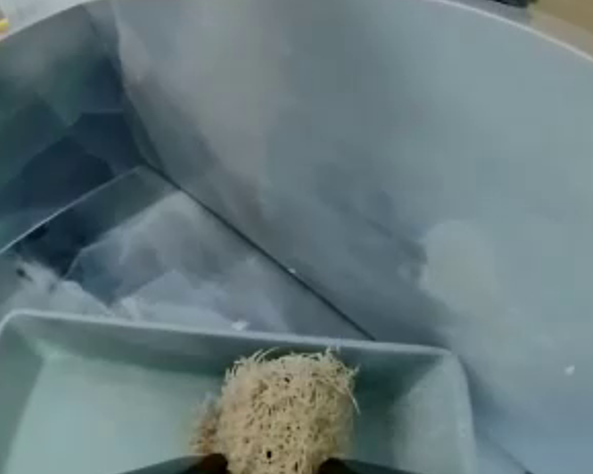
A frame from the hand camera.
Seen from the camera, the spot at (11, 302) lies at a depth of 15.6 cm.
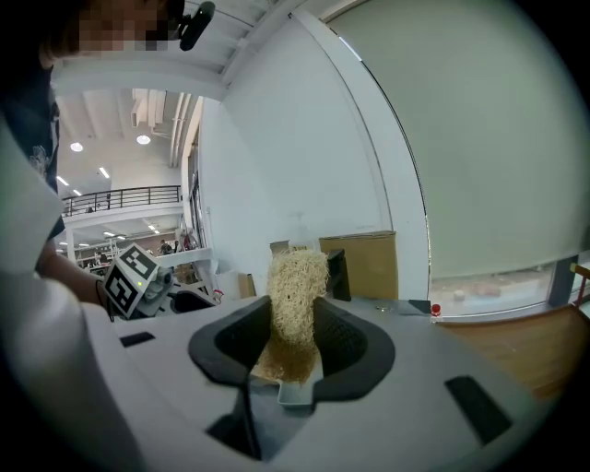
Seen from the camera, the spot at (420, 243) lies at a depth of 30.4 cm.
